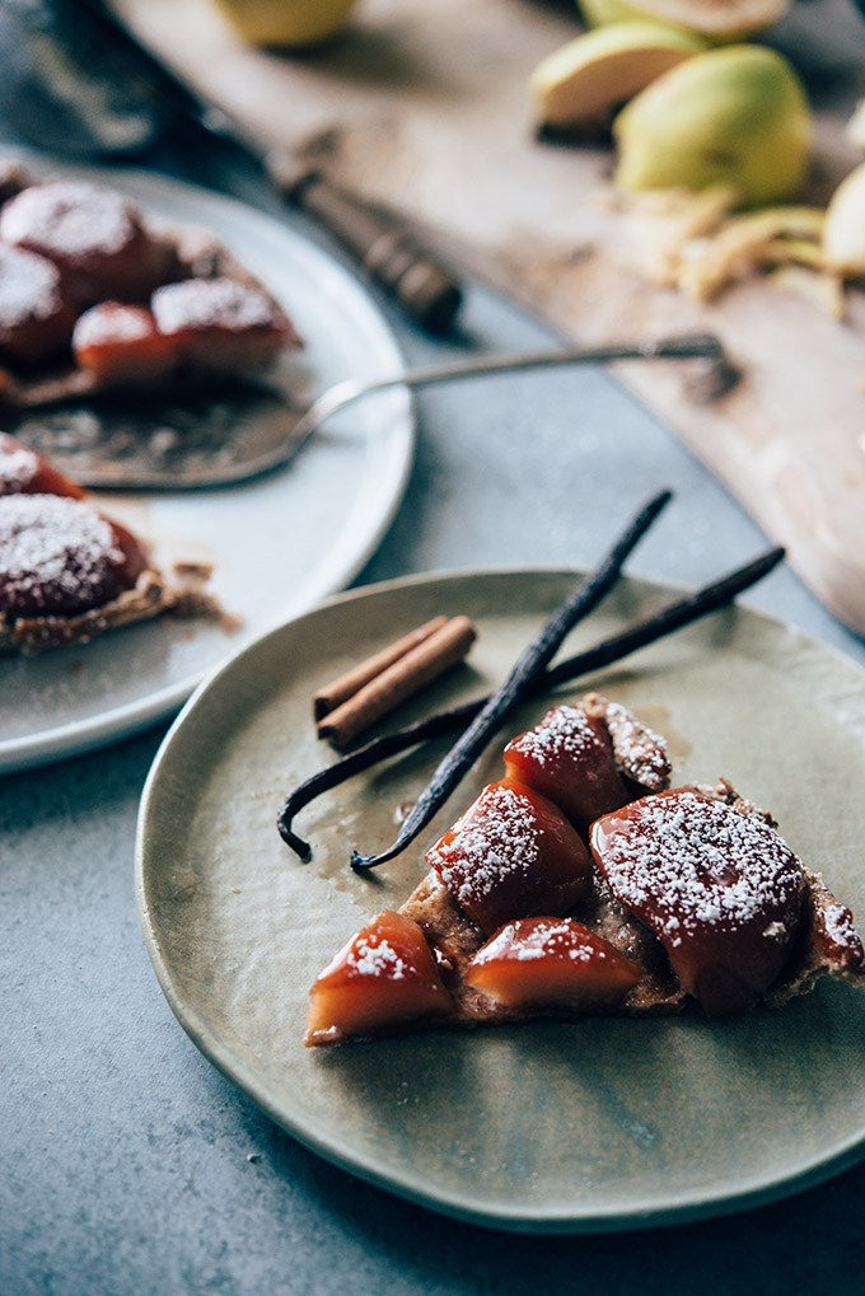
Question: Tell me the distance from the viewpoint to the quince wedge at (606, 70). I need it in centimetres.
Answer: 56

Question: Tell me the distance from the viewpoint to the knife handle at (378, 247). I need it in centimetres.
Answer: 54

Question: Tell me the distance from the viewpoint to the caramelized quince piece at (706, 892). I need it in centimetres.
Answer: 34

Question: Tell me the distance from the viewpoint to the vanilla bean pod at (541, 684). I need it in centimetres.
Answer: 40

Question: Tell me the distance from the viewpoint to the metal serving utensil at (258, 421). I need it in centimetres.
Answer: 49

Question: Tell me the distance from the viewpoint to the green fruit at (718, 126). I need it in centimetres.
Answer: 52

